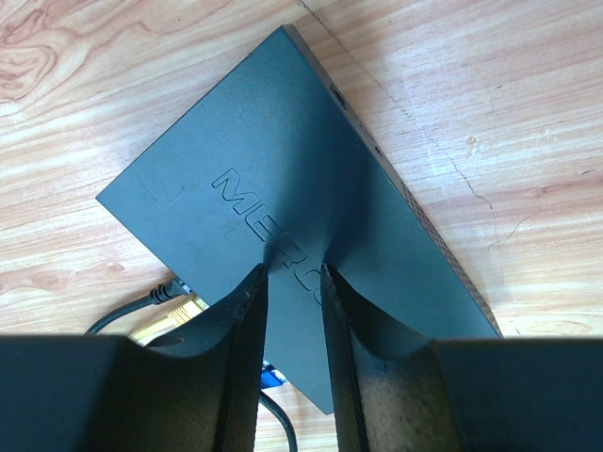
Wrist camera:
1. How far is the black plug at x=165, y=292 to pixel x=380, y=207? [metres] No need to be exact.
Somewhere around 0.12 m.
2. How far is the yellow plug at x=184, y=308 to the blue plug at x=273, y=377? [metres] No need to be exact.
Somewhere around 0.06 m.
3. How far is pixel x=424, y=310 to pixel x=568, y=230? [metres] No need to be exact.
Somewhere around 0.07 m.
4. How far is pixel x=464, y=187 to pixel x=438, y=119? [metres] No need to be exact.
Somewhere around 0.03 m.
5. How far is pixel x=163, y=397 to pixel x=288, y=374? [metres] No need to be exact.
Somewhere around 0.15 m.
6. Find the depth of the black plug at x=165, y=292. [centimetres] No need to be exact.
The camera is 18 cm from the black plug at x=165, y=292.
